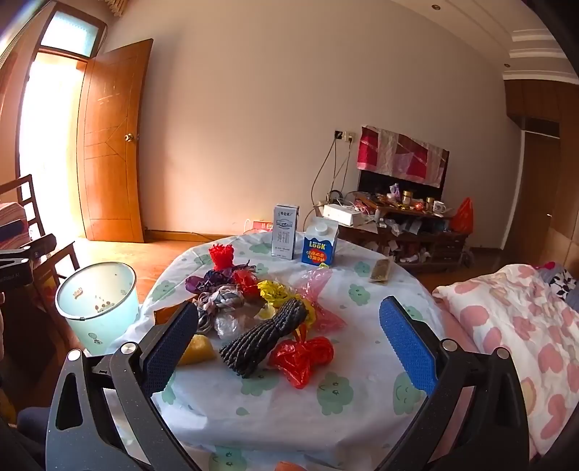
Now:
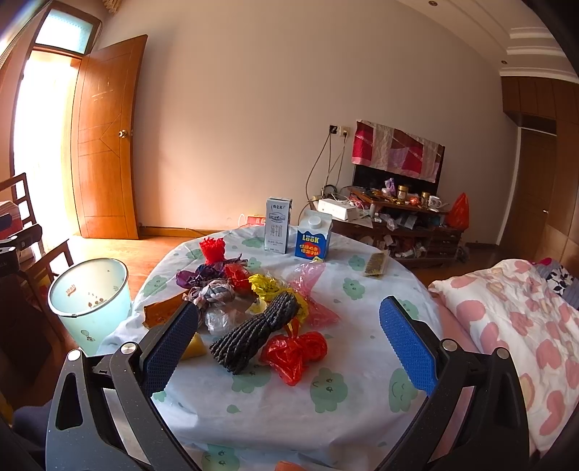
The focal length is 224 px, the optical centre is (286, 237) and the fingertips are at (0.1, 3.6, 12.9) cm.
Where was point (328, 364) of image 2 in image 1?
[335, 368]
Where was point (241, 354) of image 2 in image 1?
[251, 358]
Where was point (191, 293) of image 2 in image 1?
[200, 298]
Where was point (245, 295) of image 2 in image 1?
[253, 301]
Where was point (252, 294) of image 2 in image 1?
[260, 299]
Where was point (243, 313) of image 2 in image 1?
[252, 319]
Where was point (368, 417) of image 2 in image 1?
[373, 419]
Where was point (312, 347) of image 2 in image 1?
[319, 352]
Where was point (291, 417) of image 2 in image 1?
[299, 418]
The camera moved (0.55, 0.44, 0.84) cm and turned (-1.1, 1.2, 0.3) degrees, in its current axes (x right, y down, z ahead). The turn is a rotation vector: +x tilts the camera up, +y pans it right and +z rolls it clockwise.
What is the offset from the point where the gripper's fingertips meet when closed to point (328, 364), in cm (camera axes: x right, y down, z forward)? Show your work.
Match in image 1: (335, 368)
Lens distortion: too large to triangulate
Depth by eye ≈ 25.8 cm
Right of the camera ≈ 5.6 cm
Down from the camera ≈ 16.7 cm
Offset = (right, down, depth) - fingertips = (5.6, 16.7, 25.8) - (0.1, 3.6, 12.9) = (5.5, 13.1, 12.9) cm
Between the fingers? no
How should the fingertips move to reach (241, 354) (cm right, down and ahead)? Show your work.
Match in image 1: (251, 358)
Lens distortion: too large to triangulate
Depth by eye ≈ 23.0 cm
Right of the camera ≈ -5.1 cm
Down from the camera ≈ 13.5 cm
Offset = (right, down, depth) - fingertips = (-5.1, 13.5, 23.0) - (0.1, 3.6, 12.9) = (-5.2, 9.9, 10.1) cm
Between the fingers? no
